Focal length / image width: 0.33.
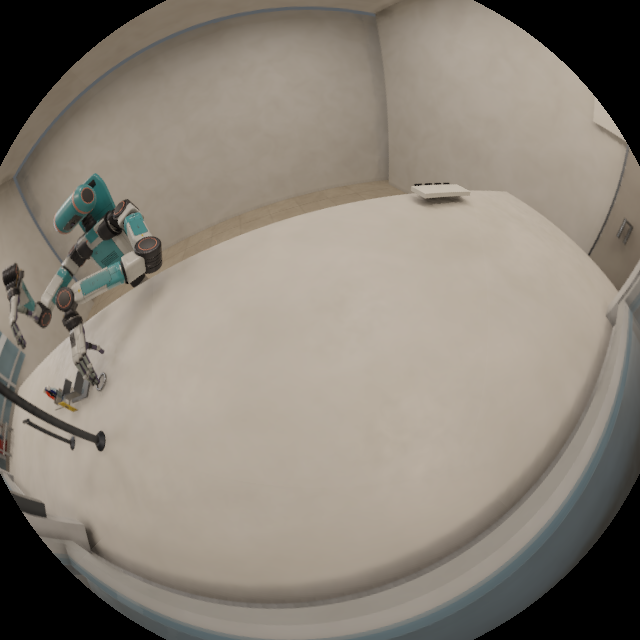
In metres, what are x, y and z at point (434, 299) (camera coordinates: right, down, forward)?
(0.247, -0.044, 0.415)

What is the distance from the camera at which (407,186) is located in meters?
2.64

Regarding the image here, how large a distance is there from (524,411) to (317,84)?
376.5 centimetres

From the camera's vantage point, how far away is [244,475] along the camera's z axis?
26.0 centimetres

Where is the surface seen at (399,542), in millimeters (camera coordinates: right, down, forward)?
(113, 316, 169)

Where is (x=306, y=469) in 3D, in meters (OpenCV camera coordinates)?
(-0.020, 0.221, 0.262)

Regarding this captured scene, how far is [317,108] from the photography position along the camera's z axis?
6.527ft

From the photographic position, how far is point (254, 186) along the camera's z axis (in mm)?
2699

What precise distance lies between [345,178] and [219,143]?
6.844ft

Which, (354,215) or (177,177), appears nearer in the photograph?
(354,215)

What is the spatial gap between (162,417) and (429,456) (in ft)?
1.63

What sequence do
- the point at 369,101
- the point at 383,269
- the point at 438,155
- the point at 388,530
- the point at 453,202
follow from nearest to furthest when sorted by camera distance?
the point at 388,530
the point at 383,269
the point at 453,202
the point at 438,155
the point at 369,101

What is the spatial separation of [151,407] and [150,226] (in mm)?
3553

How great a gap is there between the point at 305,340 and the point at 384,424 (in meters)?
0.21

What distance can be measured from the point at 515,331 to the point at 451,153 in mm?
2532

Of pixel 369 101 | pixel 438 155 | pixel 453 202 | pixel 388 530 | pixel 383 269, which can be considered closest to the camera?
pixel 388 530

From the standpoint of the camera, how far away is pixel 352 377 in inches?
13.51

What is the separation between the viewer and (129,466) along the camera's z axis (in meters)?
0.25

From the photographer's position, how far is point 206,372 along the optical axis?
0.38 meters

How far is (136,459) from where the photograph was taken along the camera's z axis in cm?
26.6

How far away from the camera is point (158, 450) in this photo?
283mm

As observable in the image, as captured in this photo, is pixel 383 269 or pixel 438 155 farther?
pixel 438 155

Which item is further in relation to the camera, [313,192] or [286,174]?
[313,192]
